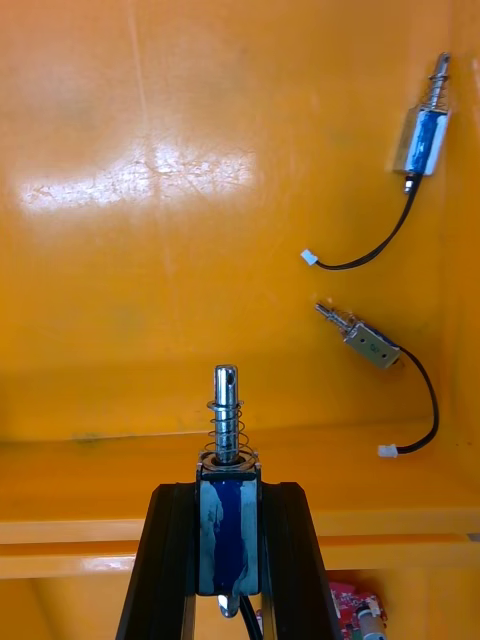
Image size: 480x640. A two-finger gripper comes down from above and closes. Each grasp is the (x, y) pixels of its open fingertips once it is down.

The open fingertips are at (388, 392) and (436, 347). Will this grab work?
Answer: No

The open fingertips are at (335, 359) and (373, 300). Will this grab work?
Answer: Yes

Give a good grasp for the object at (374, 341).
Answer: [[332, 353], [375, 302]]

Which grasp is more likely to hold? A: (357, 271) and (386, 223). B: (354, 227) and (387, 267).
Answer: B

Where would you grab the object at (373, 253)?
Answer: [[343, 220], [393, 280]]

